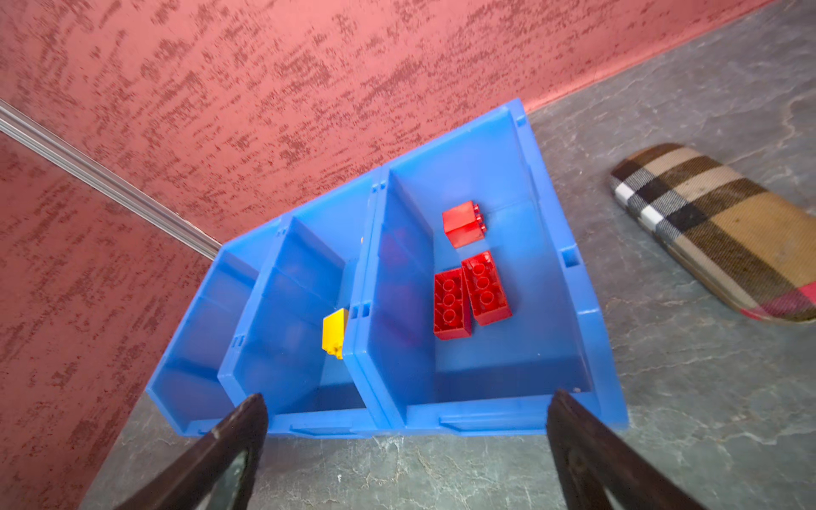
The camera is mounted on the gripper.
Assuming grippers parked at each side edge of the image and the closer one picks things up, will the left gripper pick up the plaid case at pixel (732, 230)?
no
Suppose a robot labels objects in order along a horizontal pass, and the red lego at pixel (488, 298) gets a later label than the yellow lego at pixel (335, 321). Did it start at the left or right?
left
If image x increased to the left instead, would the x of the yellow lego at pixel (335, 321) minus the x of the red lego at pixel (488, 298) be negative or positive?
positive
